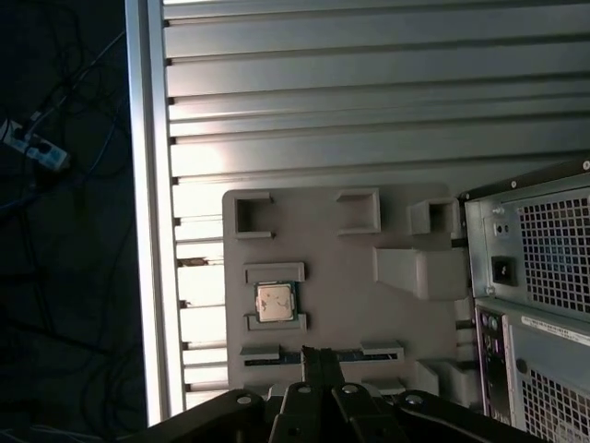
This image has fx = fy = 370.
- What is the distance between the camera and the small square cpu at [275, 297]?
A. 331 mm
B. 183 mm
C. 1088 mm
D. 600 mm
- A. 331 mm
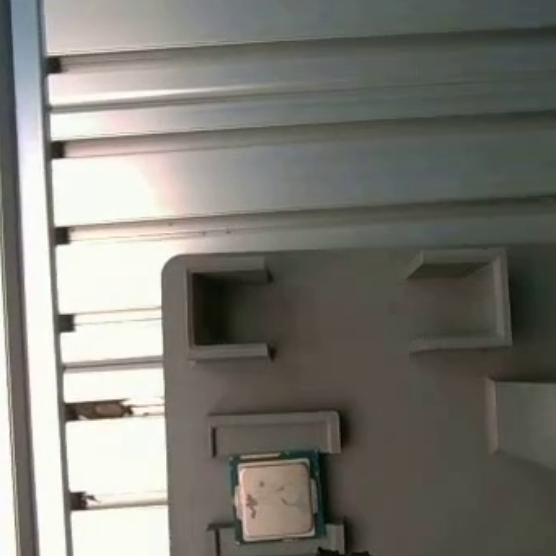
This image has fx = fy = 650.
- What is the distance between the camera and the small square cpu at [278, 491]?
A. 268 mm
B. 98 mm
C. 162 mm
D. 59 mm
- A. 268 mm
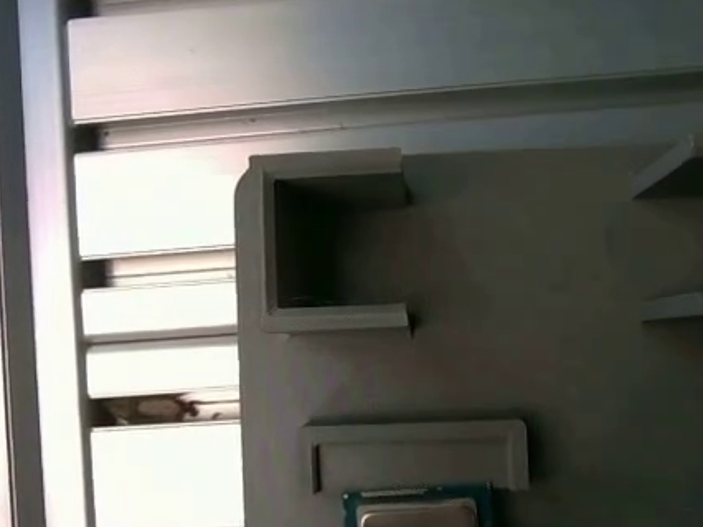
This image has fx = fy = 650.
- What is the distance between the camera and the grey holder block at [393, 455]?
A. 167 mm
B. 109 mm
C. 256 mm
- A. 167 mm
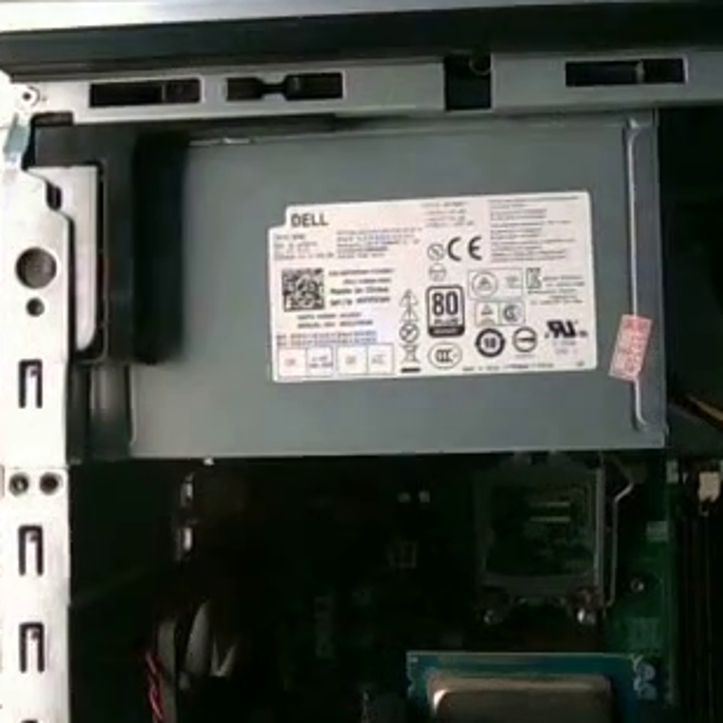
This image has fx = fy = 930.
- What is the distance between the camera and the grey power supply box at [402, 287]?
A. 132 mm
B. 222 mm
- B. 222 mm
